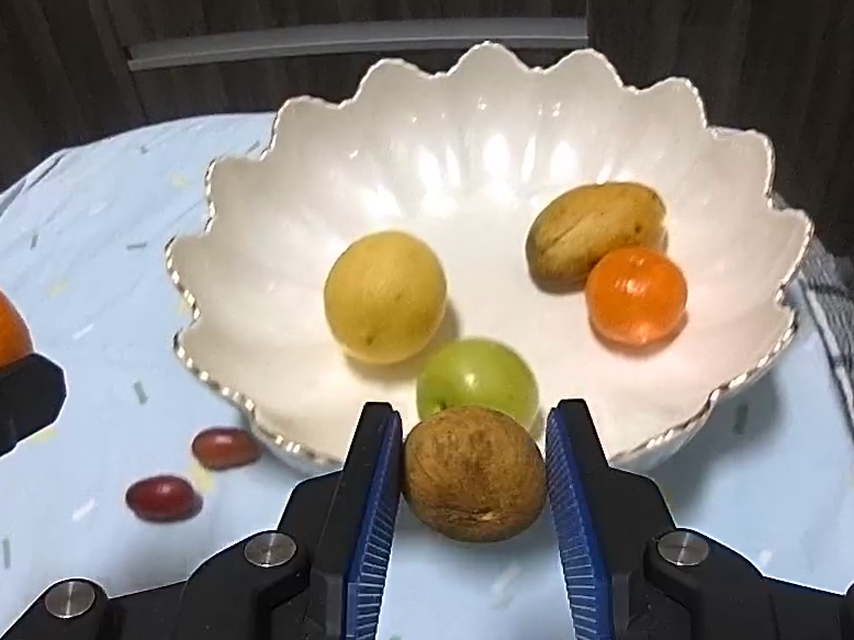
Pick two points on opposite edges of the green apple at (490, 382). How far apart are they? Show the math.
Actual size: about 4.4 cm
Edges: (419, 376), (536, 386)
Size in pixels = sqrt((536 - 419)^2 + (386 - 376)^2) = 117 px
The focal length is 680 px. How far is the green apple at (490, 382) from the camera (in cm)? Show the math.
Distance = focal length * actual size / size in pixels = 680 * 4.4 / 117 = 25.6 cm
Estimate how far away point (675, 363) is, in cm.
28.7
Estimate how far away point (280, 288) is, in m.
0.332
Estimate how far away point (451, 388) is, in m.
0.247
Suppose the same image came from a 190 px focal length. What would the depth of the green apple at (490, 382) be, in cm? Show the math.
Distance = focal length * actual size / size in pixels = 190 * 4.4 / 117 = 7.1 cm
